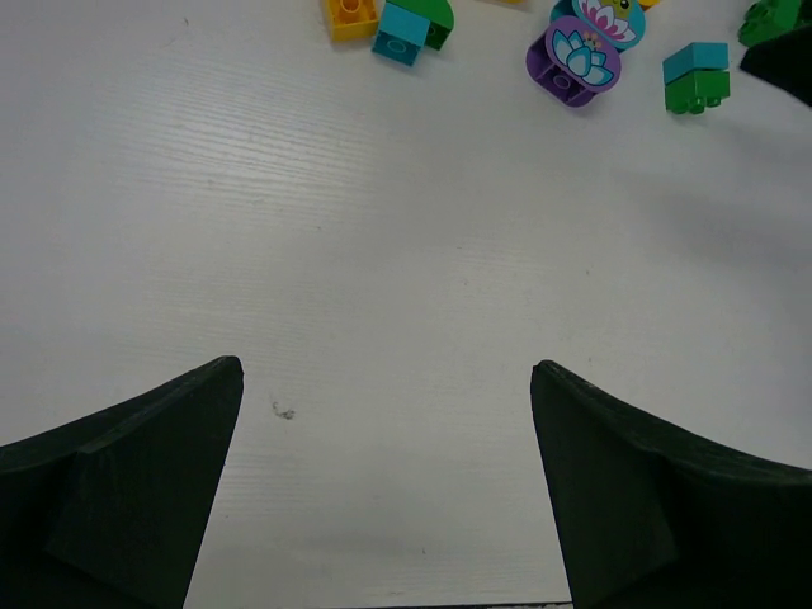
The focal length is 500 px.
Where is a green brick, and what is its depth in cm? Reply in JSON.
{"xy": [700, 89], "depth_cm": 36.7}
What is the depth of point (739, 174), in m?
0.412
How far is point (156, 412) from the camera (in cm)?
9.9
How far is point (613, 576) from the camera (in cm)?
9.1
